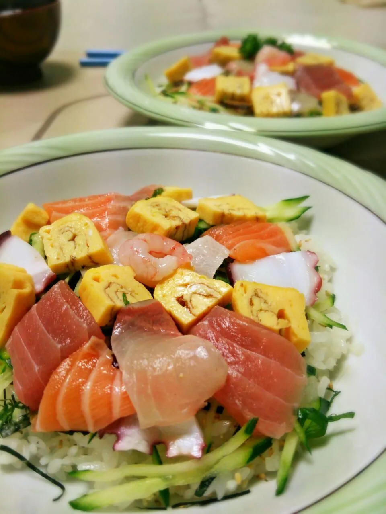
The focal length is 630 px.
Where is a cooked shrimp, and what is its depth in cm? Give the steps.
Location: (153, 257)
Opposite edges: (119, 255), (191, 260)
Apparent size = sqrt((191 - 119)**2 + (260 - 255)**2) = 72 px
Real size ~ 3.4 cm
Distance from the camera = focal length * real size / apparent size = 630 * 3.4 / 72 = 29.8 cm
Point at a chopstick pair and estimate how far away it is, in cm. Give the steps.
Location: (99, 57)
Opposite edges: (79, 62), (123, 52)
Apparent size = sqrt((123 - 79)**2 + (62 - 52)**2) = 45 px
Real size ~ 4.9 cm
Distance from the camera = focal length * real size / apparent size = 630 * 4.9 / 45 = 68.6 cm
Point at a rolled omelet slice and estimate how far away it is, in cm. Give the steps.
Location: (274, 310)
Opposite edges: (235, 285), (310, 334)
Apparent size = sqrt((310 - 235)**2 + (334 - 285)**2) = 90 px
Real size ~ 3.9 cm
Distance from the camera = focal length * real size / apparent size = 630 * 3.9 / 90 = 27.3 cm
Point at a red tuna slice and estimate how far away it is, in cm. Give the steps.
Location: (255, 371)
Opposite edges: (217, 307), (290, 429)
Apparent size = sqrt((290 - 217)**2 + (429 - 307)**2) = 142 px
Real size ~ 5.8 cm
Distance from the camera = focal length * real size / apparent size = 630 * 5.8 / 142 = 25.7 cm
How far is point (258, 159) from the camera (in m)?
0.360
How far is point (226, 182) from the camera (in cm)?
36.9
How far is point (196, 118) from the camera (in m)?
0.396
